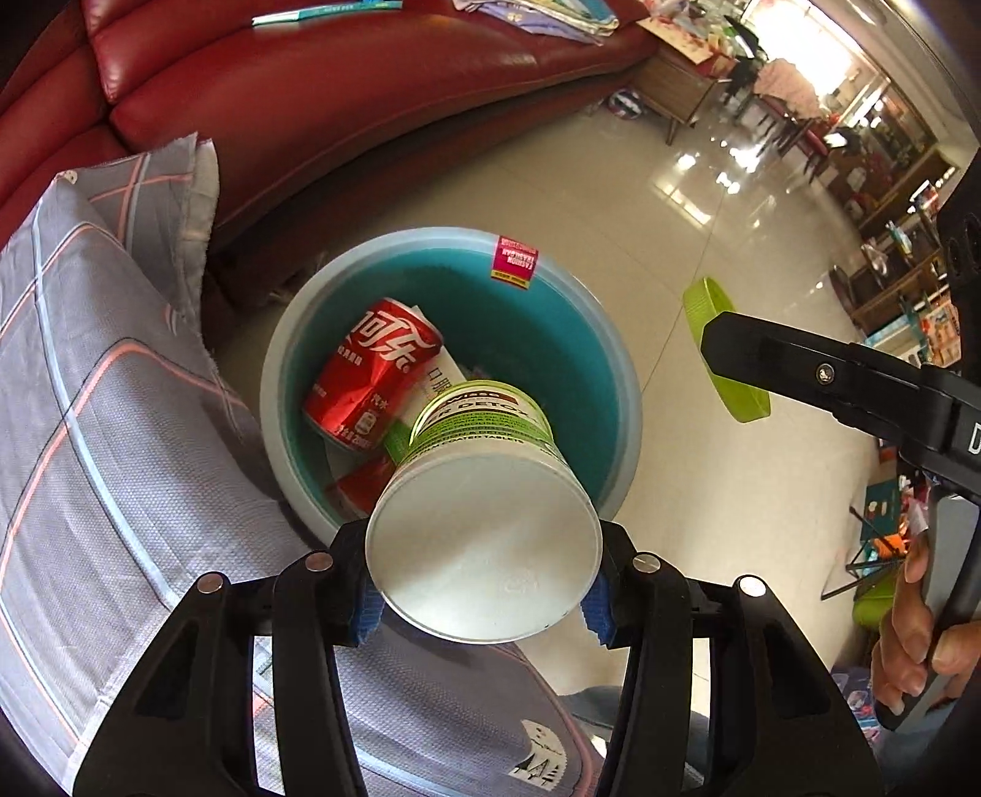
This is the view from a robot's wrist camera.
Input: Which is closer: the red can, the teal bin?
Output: the red can
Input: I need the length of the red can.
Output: 3.6 inches
